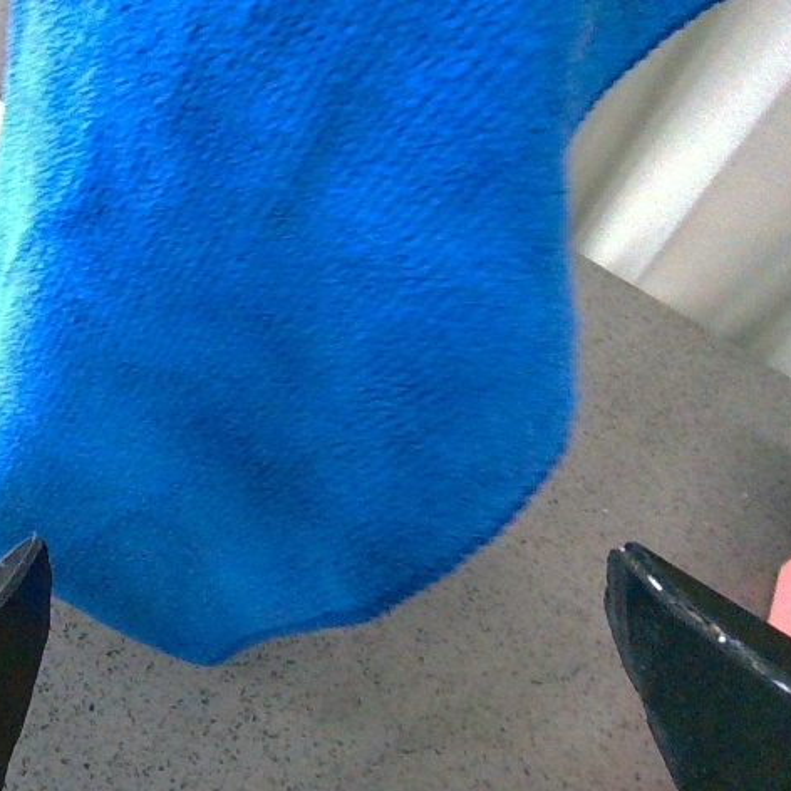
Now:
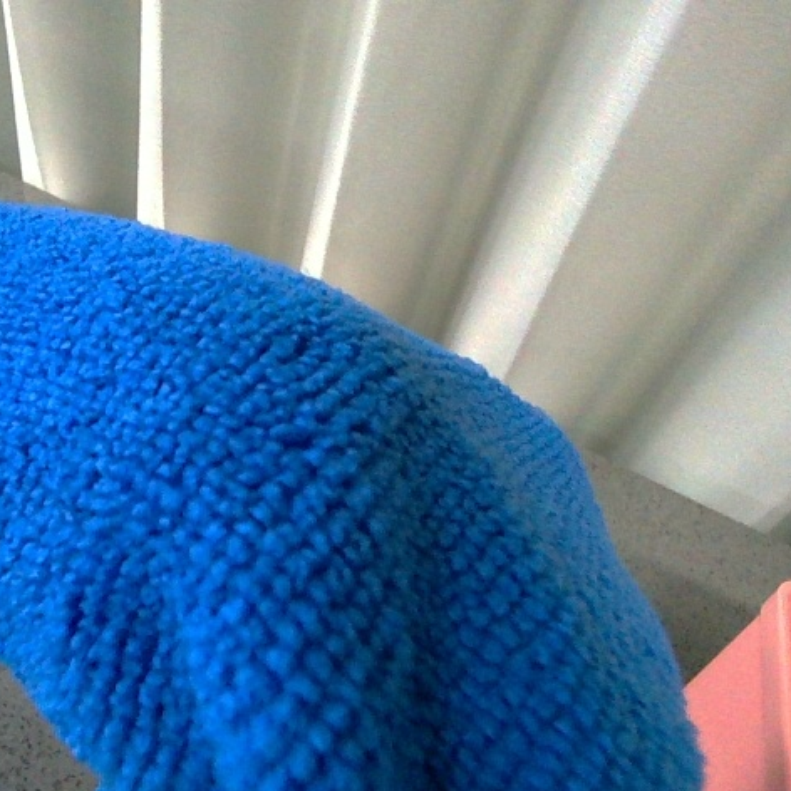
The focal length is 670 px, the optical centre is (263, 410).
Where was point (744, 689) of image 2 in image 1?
out of view
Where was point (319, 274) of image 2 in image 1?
hidden
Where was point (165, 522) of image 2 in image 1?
moved
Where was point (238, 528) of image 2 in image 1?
moved
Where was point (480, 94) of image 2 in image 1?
out of view
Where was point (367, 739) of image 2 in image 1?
on the gripper
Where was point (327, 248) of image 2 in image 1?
hidden
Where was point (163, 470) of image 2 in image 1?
moved
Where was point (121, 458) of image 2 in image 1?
moved
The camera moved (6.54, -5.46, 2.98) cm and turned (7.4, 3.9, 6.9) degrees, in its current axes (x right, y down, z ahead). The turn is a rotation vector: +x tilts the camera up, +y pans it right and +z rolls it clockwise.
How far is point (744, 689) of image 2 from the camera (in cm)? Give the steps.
In image 1: out of view, so can't triangulate
Depth ≈ 27.4 cm
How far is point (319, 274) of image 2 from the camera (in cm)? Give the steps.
In image 1: hidden, so can't triangulate
Depth ≈ 53.0 cm
